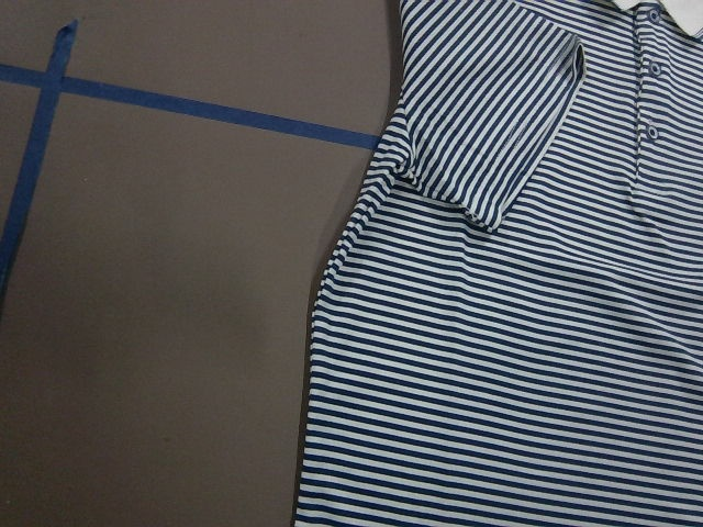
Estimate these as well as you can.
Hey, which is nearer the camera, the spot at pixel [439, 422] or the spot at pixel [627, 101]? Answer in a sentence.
Between the spot at pixel [439, 422] and the spot at pixel [627, 101], the one more in the foreground is the spot at pixel [439, 422].
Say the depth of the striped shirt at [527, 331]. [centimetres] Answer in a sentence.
The depth at the striped shirt at [527, 331] is 32.0 centimeters.
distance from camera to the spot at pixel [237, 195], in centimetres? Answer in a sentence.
The camera's distance to the spot at pixel [237, 195] comes out to 30.1 centimeters.
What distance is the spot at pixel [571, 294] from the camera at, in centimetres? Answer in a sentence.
The depth at the spot at pixel [571, 294] is 32.9 centimeters.
